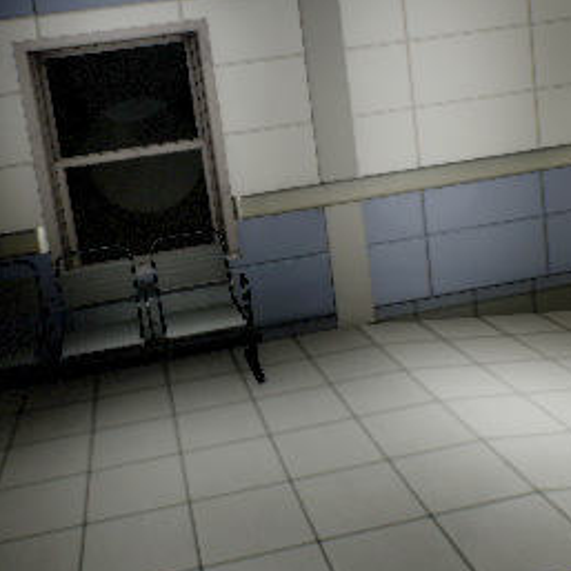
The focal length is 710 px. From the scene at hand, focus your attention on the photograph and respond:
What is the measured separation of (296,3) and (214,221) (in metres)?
1.71

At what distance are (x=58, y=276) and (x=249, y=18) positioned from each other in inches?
90.0

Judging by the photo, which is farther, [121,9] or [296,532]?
[121,9]

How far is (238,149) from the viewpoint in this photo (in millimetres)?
5151

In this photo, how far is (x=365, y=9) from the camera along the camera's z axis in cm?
511

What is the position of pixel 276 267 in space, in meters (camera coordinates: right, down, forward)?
(-0.09, -0.16, 5.44)

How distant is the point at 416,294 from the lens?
575 cm

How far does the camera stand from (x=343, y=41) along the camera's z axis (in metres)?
5.10

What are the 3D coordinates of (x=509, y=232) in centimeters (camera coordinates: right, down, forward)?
(176, -46, 581)

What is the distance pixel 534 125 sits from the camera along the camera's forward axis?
564 cm

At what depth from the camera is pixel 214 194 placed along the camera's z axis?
17.3ft

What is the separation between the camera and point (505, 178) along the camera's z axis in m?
5.69

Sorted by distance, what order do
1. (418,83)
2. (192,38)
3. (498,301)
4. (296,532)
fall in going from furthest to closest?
(498,301), (418,83), (192,38), (296,532)

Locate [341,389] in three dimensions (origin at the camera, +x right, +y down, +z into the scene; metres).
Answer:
(0.32, 0.62, 4.55)

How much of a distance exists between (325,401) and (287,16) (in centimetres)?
271

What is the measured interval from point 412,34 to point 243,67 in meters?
1.31

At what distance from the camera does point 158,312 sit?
517 centimetres

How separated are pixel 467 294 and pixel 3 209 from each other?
362cm

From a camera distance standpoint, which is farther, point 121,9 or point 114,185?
point 114,185

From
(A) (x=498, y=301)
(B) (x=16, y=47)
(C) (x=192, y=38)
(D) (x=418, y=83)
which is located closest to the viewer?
(B) (x=16, y=47)

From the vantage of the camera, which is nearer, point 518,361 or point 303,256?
point 518,361

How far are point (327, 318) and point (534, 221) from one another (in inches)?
72.6

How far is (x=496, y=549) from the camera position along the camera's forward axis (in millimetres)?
2990
